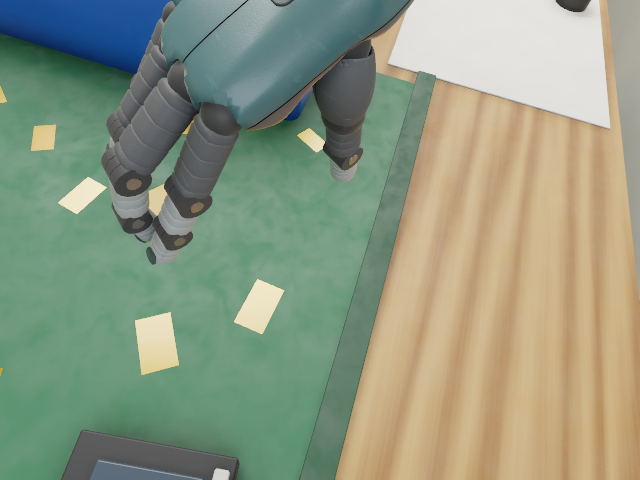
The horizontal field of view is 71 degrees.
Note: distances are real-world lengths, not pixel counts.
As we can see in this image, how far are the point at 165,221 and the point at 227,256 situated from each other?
297 millimetres

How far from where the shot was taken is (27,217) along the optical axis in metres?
0.495

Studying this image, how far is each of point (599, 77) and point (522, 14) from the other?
19.2 centimetres

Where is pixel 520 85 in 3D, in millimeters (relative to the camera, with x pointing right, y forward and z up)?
(324, 726, 250)

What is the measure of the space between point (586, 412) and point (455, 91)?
0.482 meters

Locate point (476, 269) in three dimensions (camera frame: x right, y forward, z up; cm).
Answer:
(18.5, 53.3, -3.5)

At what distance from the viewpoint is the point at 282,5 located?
158mm

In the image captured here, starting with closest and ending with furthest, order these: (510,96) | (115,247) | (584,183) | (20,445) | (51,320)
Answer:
(20,445), (51,320), (115,247), (584,183), (510,96)

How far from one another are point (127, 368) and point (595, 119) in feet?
2.428

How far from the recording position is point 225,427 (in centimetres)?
40.5

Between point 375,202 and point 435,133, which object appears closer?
point 375,202

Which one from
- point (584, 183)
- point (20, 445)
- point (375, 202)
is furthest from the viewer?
point (584, 183)

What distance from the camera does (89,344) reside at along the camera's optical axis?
16.92 inches

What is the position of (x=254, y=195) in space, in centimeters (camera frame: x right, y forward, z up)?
(-8.0, 54.6, 5.4)

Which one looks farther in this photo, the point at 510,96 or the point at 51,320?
the point at 510,96

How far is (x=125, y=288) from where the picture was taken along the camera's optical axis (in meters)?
0.464

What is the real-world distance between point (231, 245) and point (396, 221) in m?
0.199

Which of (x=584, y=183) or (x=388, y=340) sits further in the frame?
(x=584, y=183)

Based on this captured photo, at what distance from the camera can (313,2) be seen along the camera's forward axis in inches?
6.22

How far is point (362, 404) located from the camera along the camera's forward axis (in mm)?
434

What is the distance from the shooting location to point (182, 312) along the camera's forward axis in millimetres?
457

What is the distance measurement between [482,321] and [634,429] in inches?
6.92

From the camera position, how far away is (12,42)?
640 mm
